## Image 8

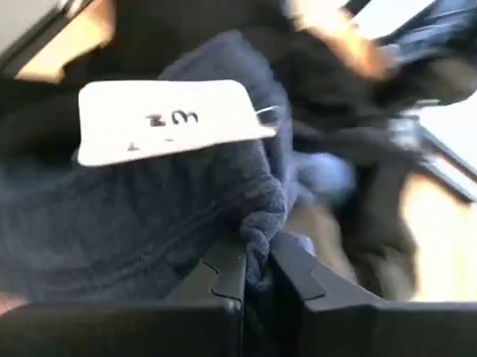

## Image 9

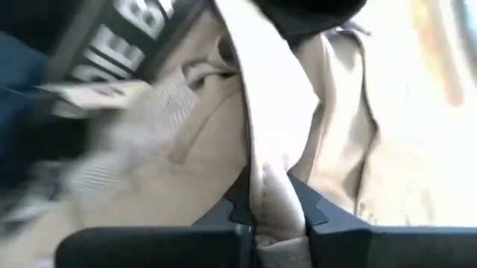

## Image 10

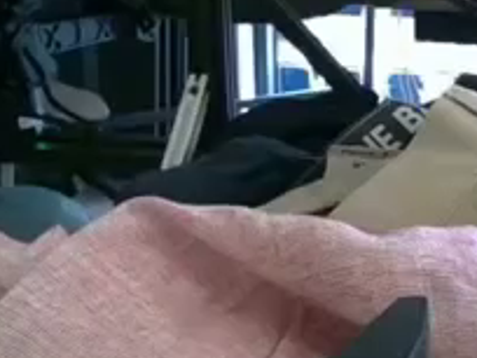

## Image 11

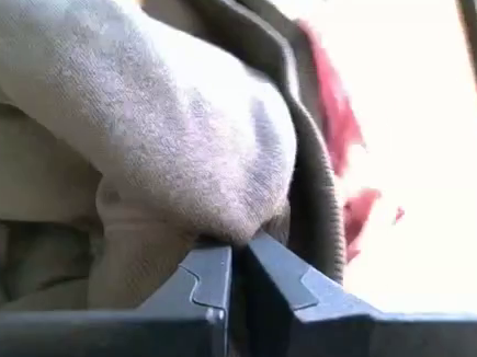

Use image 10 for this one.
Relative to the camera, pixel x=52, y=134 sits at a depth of 934 mm.
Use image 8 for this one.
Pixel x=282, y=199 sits 102 mm from the camera.
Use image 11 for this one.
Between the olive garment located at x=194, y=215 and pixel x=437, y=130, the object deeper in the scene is pixel x=437, y=130.
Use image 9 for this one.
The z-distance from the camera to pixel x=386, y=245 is 34 mm.
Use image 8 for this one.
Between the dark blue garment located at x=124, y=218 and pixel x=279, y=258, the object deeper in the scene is the dark blue garment located at x=124, y=218.
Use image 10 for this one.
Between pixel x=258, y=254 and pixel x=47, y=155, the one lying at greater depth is pixel x=47, y=155.
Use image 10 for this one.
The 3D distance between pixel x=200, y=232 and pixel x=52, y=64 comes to 729 mm.
